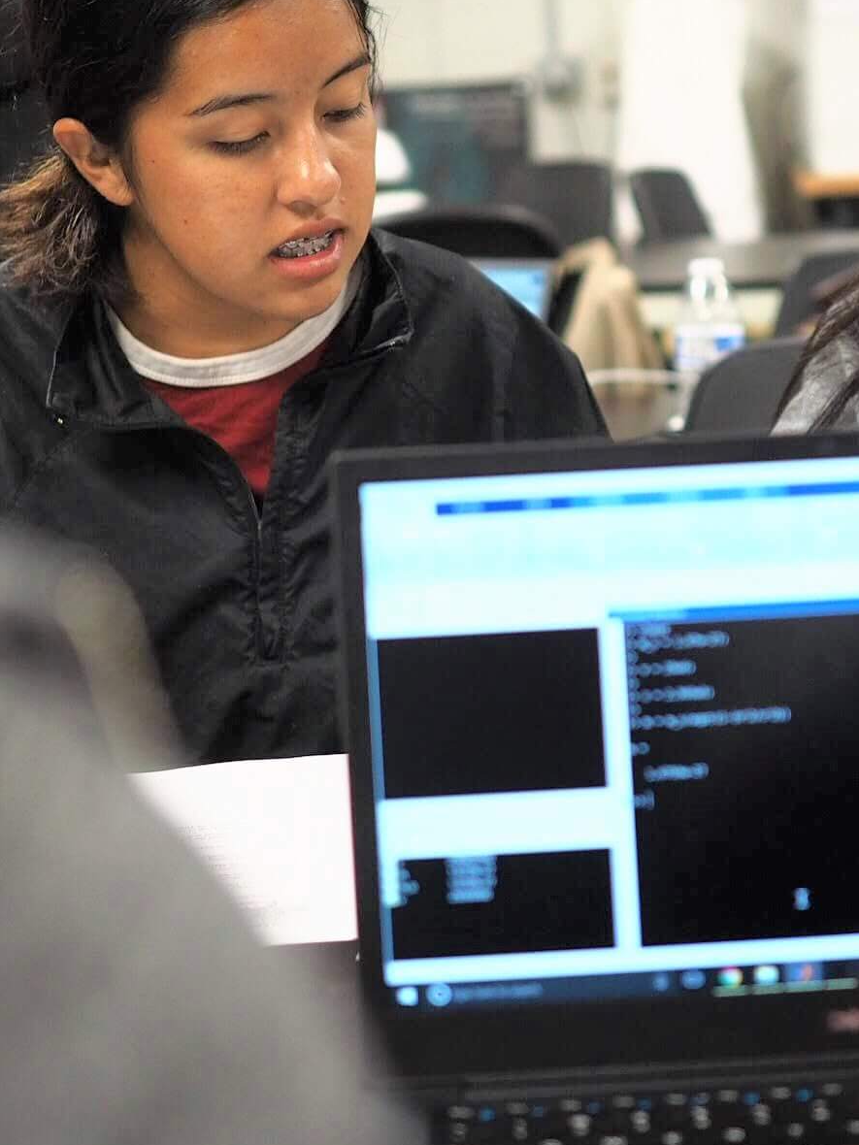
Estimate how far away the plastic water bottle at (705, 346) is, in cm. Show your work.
Edge pixels: (689, 263), (681, 427)
True size ≈ 26.0 cm
Size in pixels = √((689 - 681)² + (427 - 263)²) = 164 px
Focal length ≈ 2100 px
Depth = focal length · true size / size in pixels = 2100 · 26.0 / 164 = 332.9 cm
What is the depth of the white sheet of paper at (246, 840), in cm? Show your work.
Edge pixels: (138, 780), (349, 780)
True size ≈ 12.2 cm
Size in pixels = 349 - 138 = 211 px
Depth = focal length · true size / size in pixels = 2100 · 12.2 / 211 = 121.4 cm
